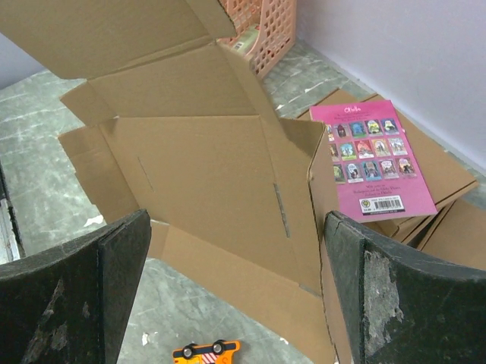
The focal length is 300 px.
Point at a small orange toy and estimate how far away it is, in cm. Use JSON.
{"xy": [218, 353], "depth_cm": 37.8}
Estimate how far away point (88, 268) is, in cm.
9.1
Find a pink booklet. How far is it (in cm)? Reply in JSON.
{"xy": [382, 186], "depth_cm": 39.4}
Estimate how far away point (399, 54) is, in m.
0.543
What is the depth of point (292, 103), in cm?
62.2
